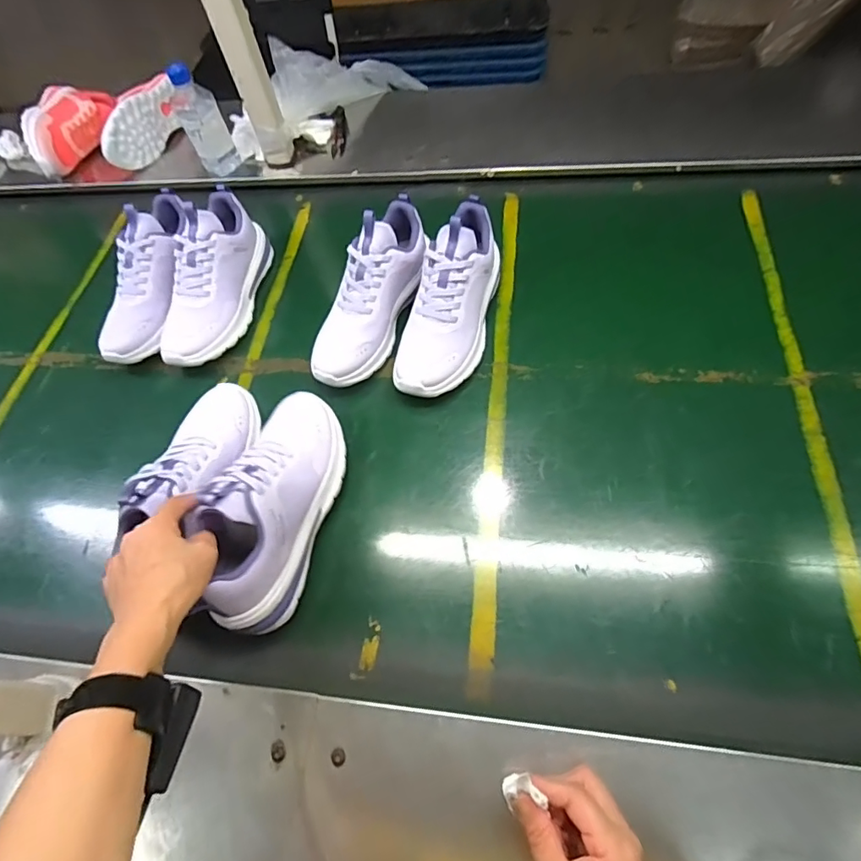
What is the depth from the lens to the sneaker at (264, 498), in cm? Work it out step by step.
Opposite edges: (306, 391), (220, 626)
True size across the line of sight ≈ 26.0 cm
Size in pixels = sqrt((306 - 220)^2 + (626 - 391)^2) = 250 px
Focal length ≈ 500 px
Distance from the camera = focal length * true size / size in pixels = 500 * 26.0 / 250 = 52.0 cm
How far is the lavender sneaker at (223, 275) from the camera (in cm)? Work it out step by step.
Opposite edges: (223, 186), (197, 366)
True size across the line of sight ≈ 25.9 cm
Size in pixels = sqrt((223 - 197)^2 + (366 - 186)^2) = 182 px
Distance from the camera = focal length * true size / size in pixels = 500 * 25.9 / 182 = 71.2 cm
